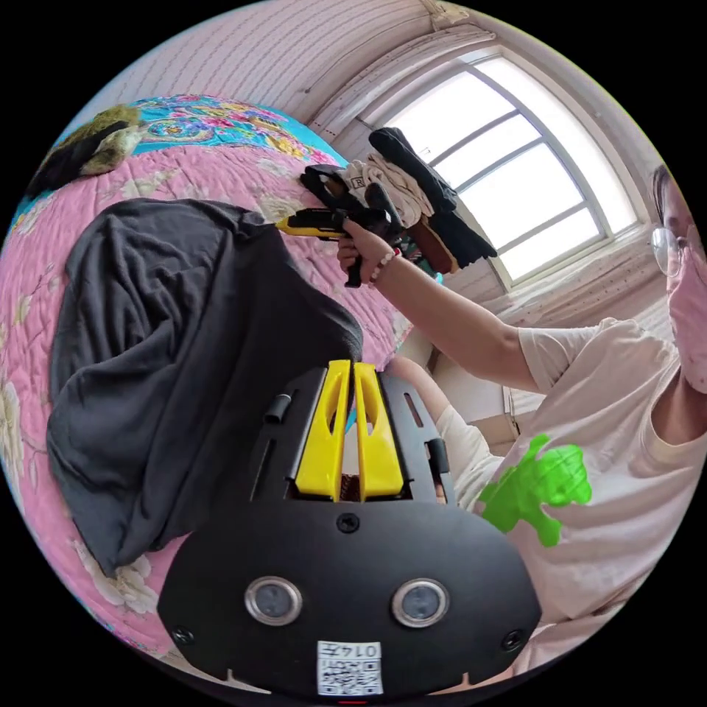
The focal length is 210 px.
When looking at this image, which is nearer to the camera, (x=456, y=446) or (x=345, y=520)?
(x=345, y=520)

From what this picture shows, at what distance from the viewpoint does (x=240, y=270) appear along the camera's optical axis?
0.270 metres

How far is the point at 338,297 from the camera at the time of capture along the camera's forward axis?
42.0 centimetres

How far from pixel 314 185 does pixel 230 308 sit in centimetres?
53.9

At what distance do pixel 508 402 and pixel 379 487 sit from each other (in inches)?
46.14

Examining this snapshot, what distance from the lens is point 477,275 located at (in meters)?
1.391

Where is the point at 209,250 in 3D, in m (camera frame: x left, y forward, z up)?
(0.226, 0.247, 0.169)

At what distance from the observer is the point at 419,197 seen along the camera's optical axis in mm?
510

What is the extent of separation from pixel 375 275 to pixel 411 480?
27.7cm

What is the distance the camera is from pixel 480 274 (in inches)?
53.98

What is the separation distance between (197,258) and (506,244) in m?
2.007

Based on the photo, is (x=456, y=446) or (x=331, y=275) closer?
(x=456, y=446)

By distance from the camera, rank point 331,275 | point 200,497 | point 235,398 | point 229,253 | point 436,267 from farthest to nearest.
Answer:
point 436,267 > point 331,275 > point 229,253 > point 235,398 > point 200,497

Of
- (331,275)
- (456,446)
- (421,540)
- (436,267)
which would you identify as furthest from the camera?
(436,267)

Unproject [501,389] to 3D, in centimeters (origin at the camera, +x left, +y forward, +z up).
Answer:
(-82.9, 100.2, -17.1)

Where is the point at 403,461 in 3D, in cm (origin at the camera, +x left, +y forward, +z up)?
(-1.7, 6.8, -3.6)

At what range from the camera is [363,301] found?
1.512 feet

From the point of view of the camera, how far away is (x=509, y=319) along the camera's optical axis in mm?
1263

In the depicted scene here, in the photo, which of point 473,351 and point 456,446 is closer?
point 473,351

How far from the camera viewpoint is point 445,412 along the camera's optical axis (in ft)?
1.379

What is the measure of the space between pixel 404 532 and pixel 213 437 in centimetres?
21.8

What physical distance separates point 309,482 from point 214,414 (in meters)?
0.194

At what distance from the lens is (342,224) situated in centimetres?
27.1
